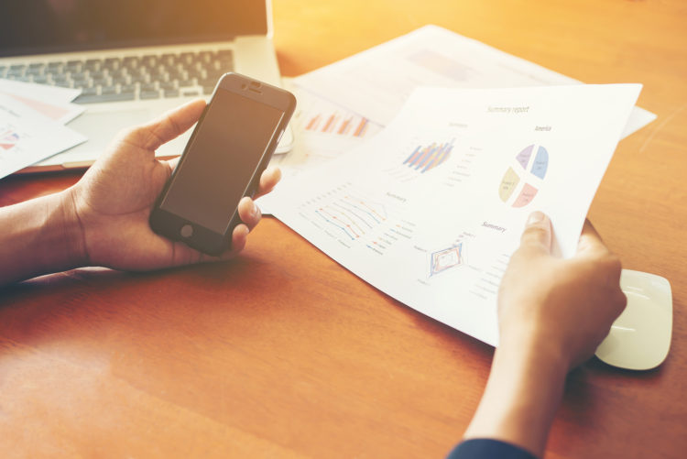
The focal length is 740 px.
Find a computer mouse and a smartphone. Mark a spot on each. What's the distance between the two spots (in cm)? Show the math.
Computer mouse: pixel (640, 323), depth ≈ 51.5 cm
Smartphone: pixel (222, 163), depth ≈ 58.3 cm
Offset across the image ≈ 32.6 cm
Depth offset = 58.3 - 51.5 = 6.8 cm
Straight-line distance = √(offset across the image² + depth offset²) = √(32.6² + 6.8²) = 33.3 cm
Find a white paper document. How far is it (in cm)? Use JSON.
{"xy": [460, 191], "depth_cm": 59.0}
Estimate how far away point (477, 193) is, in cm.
58.0
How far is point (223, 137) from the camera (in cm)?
58.8
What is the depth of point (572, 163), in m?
0.54
